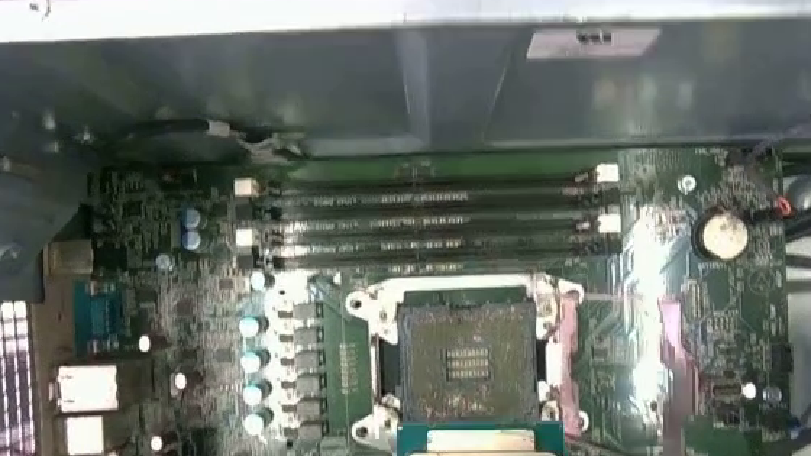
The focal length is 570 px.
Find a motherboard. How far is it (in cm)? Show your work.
Pixel: (272, 313)
Opposite edges: (56, 379), (790, 354)
Size in the image = √((790 − 56)² + (379 − 354)²) = 734 px
Actual size ≈ 30.3 cm
Depth = focal length × actual size ÷ size in the image = 570 × 30.3 ÷ 734 = 23.5 cm
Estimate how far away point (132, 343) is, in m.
0.247
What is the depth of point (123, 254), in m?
0.248
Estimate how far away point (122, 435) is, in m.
0.235
